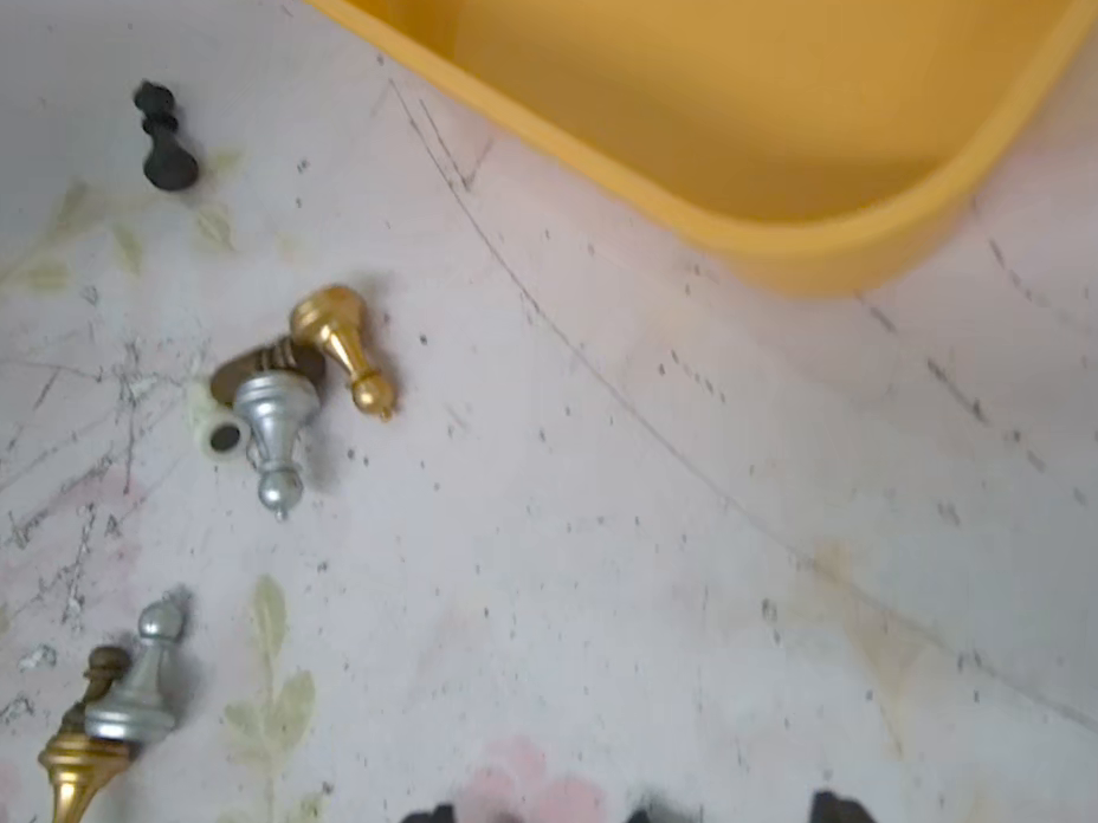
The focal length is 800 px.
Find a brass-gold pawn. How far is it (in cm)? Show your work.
Location: (330, 315)
Opposite edges: (308, 297), (397, 394)
Apparent size = √((397 - 308)² + (394 - 297)²) = 132 px
Real size ≈ 4.0 cm
Distance = focal length · real size / apparent size = 800 · 4.0 / 132 = 24.2 cm
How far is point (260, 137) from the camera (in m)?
0.30
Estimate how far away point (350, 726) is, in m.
0.24
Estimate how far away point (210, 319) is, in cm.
29.3
